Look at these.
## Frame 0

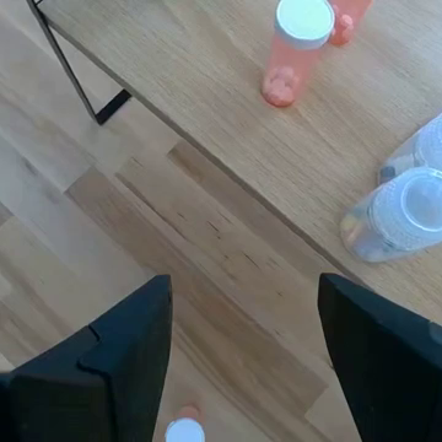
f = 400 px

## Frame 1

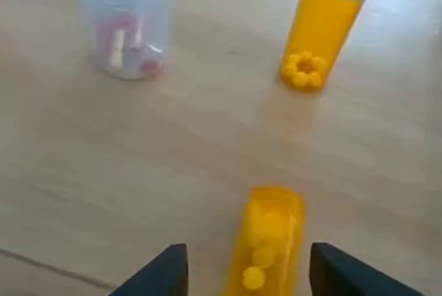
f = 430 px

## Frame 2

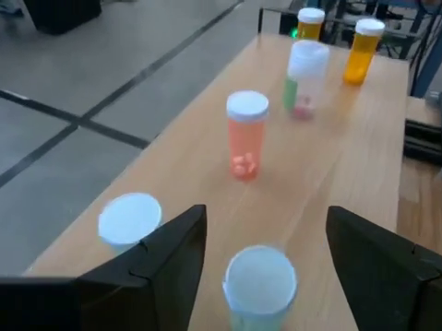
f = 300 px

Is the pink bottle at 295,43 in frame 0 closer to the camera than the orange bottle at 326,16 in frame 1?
no
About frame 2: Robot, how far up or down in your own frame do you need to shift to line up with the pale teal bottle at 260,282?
down: 18 millimetres
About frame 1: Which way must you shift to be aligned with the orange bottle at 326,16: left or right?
right
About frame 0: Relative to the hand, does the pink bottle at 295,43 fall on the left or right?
right
